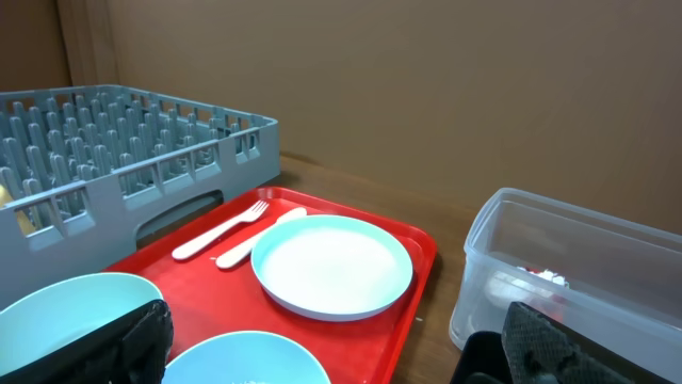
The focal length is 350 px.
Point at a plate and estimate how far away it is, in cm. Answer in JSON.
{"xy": [333, 265], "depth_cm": 41.4}
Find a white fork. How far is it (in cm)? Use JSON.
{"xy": [183, 252], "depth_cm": 40.5}
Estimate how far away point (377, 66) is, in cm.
59.3
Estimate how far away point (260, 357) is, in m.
0.260
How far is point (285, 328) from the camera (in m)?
0.326
